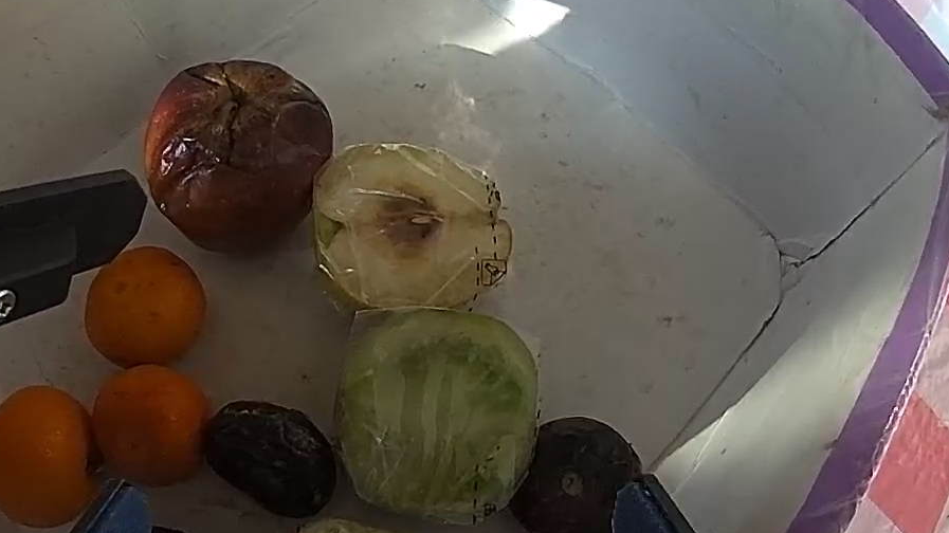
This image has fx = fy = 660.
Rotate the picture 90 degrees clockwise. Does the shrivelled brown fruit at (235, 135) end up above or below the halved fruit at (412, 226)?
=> above
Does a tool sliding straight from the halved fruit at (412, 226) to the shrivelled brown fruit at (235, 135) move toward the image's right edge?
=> no
